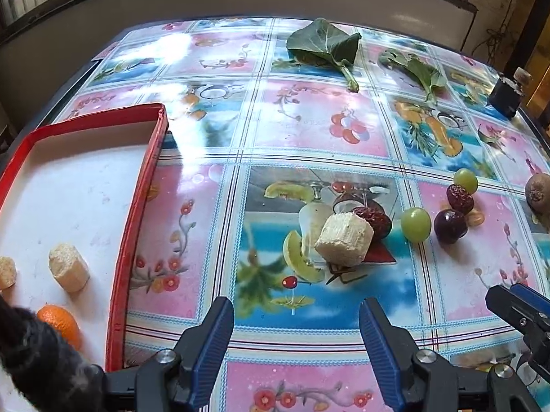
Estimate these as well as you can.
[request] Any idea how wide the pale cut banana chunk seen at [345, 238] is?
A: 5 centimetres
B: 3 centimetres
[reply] B
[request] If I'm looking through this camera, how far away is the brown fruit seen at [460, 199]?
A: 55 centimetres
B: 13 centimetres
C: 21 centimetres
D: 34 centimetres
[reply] C
